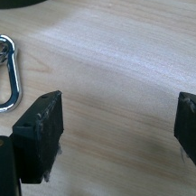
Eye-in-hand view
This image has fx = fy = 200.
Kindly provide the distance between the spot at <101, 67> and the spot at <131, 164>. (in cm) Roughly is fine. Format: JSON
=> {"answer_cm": 6}
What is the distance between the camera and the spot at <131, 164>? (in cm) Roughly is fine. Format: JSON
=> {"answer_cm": 11}
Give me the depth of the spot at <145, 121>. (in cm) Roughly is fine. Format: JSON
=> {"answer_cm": 12}
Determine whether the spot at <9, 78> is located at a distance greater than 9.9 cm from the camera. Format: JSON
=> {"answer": true}
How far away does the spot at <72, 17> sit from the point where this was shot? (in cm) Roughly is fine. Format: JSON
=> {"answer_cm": 13}
